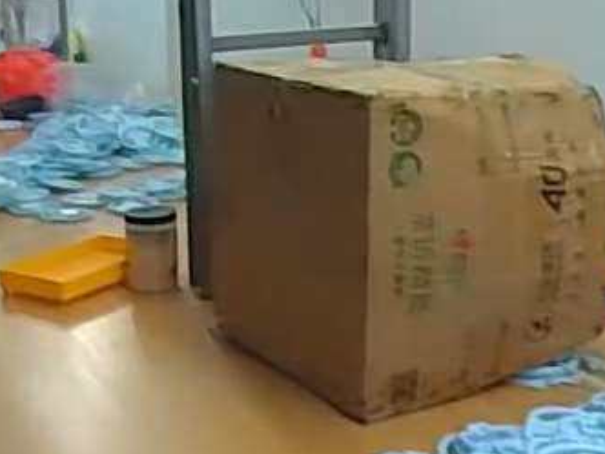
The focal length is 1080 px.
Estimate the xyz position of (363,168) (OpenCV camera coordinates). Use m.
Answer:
(0.067, -0.064, 1.187)

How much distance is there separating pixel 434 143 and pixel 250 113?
292 millimetres

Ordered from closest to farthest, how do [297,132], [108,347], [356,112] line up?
[356,112]
[297,132]
[108,347]

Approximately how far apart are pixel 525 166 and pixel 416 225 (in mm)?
161

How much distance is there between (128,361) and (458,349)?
0.543 meters

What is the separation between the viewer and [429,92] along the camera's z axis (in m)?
1.200

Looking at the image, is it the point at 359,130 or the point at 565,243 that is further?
the point at 565,243

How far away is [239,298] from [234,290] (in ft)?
0.056

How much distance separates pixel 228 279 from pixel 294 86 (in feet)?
1.125

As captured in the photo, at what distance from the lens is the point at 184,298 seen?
5.914 ft

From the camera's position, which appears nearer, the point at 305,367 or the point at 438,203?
the point at 438,203

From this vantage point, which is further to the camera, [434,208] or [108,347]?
[108,347]

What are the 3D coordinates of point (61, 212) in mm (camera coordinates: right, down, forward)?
(-527, -32, 2346)

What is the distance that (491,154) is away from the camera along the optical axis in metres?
1.243

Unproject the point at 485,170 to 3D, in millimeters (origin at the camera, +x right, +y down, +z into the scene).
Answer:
(209, -65, 1242)

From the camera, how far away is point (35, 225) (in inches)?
90.58

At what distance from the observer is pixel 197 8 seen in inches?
64.50

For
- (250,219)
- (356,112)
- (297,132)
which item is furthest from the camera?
(250,219)

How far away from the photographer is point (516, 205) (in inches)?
50.04

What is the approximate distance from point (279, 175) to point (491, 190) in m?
0.276

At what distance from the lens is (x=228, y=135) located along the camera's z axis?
1469 millimetres

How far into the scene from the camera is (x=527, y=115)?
4.306 feet

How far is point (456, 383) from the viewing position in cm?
133.4
